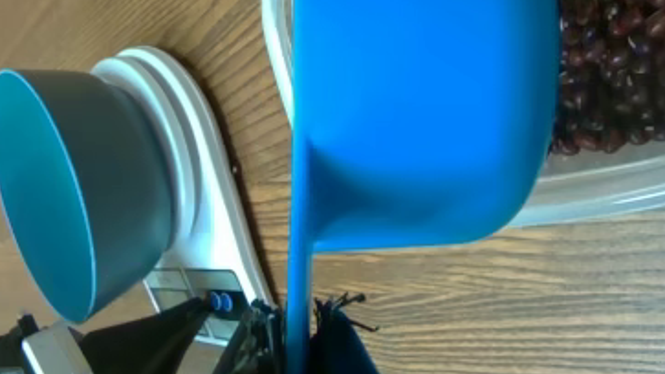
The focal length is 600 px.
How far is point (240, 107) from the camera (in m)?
0.37
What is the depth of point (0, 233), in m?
0.88
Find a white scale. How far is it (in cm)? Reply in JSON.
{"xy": [209, 266], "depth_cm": 39.7}
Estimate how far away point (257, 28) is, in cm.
34.2
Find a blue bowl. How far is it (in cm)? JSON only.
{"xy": [83, 180], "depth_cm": 31.4}
